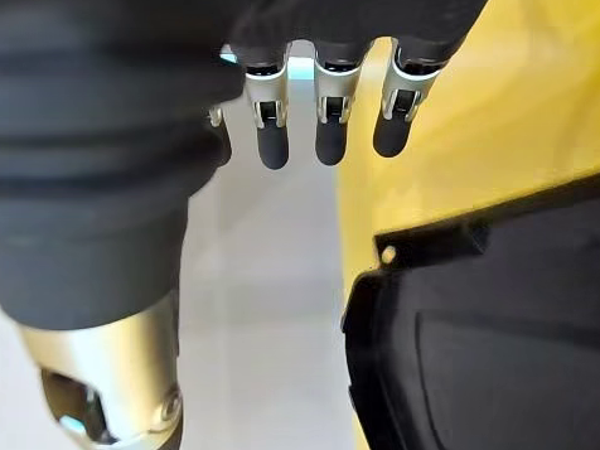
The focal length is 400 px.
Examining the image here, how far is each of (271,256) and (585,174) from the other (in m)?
0.429

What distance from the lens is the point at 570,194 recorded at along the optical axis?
0.136 m

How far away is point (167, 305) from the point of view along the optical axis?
0.248 ft

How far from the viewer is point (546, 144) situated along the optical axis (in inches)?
6.44

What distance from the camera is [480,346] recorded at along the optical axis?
0.162m

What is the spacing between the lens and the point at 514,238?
147 mm

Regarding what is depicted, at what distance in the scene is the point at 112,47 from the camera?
0.151 feet

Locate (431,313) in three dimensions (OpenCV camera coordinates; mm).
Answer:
(63, 42, 189)

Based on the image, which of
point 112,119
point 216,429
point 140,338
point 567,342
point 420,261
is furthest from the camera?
point 216,429

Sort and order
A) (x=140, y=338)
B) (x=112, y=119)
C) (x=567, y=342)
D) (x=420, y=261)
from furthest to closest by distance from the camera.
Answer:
(x=420, y=261) → (x=567, y=342) → (x=140, y=338) → (x=112, y=119)

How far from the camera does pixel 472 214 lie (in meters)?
0.170

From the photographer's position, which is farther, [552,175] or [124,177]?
[552,175]

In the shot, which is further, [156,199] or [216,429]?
[216,429]

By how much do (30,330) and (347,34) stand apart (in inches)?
3.21

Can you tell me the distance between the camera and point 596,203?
5.02 inches

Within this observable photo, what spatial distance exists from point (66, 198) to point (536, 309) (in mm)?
147

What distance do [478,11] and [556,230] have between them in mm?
89

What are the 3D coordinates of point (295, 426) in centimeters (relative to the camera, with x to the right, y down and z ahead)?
(-0.5, 26.8, 52.8)

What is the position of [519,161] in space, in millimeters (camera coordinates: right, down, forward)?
(99, -28, 176)

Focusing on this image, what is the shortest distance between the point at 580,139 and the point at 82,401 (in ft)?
0.581

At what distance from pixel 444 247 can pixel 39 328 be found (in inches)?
6.35

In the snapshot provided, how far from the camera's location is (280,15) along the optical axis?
0.074 metres

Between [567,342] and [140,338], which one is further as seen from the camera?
[567,342]
